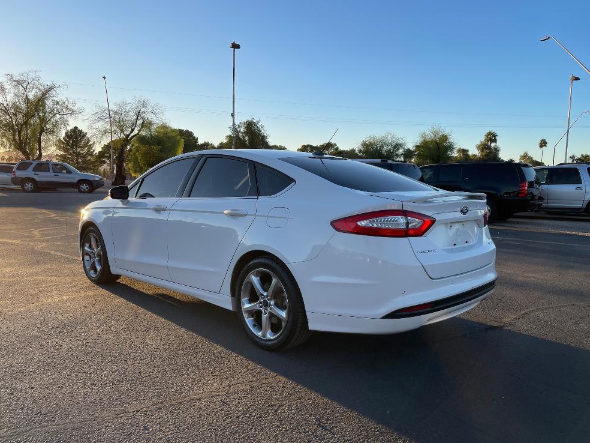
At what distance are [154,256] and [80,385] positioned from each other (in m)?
1.78

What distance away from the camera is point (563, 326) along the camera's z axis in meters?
4.31

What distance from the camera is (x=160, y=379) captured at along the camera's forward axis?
3.13 metres

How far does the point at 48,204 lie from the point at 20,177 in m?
11.1

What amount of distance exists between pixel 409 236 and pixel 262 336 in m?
1.39

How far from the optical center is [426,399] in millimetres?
2922

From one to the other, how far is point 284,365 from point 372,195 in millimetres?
1354

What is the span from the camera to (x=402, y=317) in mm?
3106

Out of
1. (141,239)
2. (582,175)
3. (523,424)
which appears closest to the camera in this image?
(523,424)

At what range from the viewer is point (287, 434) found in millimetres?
2506

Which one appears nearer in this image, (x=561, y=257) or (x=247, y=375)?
(x=247, y=375)

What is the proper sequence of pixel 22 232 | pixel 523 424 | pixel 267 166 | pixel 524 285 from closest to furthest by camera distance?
pixel 523 424 → pixel 267 166 → pixel 524 285 → pixel 22 232

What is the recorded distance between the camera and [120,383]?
3060 mm

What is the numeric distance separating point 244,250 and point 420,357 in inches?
61.3

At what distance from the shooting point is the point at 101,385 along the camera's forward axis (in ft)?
9.94

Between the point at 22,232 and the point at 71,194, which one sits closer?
the point at 22,232

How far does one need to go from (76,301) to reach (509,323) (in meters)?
4.28

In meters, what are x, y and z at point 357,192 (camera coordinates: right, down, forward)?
(0.44, -0.21, 3.35)

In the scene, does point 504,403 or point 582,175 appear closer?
point 504,403

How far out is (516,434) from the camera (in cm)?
253

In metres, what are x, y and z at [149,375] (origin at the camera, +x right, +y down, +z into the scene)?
(-0.98, 1.03, 3.19)

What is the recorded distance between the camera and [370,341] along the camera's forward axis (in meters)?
3.91

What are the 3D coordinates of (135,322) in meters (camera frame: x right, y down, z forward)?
(-1.45, 0.91, 4.32)
